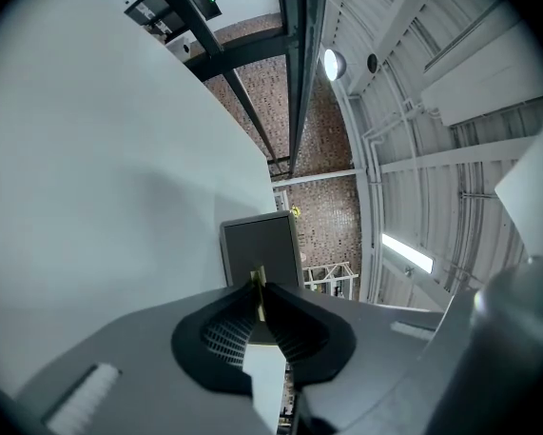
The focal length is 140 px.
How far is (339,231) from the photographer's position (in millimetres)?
3259

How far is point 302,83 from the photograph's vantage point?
34.3cm

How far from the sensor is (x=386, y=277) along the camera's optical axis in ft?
10.114

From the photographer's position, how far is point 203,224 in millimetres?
118

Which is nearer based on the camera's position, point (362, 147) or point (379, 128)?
point (379, 128)

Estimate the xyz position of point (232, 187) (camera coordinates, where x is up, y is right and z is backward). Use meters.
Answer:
(0.041, -0.054, -0.194)

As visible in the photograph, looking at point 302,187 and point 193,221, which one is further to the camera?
point 302,187

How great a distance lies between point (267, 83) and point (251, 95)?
52.1 cm

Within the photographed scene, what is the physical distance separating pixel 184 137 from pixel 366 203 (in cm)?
369.9

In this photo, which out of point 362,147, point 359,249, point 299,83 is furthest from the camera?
point 359,249

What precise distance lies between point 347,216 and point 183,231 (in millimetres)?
3585

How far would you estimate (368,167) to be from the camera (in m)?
2.780

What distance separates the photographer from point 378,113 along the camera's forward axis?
221.8 cm

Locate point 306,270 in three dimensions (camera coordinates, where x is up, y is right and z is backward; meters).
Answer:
(-1.329, 0.887, -3.461)

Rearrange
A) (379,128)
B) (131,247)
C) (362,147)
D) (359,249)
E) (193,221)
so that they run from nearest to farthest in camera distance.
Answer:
1. (131,247)
2. (193,221)
3. (379,128)
4. (362,147)
5. (359,249)

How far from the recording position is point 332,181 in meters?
3.060

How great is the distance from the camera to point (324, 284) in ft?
11.050

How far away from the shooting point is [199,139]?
0.126 metres

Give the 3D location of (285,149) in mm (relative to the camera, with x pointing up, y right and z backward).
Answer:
(1515, 335, -3050)

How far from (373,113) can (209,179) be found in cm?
392.1

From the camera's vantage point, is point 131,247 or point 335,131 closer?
point 131,247

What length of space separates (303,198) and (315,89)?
2663 millimetres

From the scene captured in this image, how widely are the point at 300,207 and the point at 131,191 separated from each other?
129.62 inches
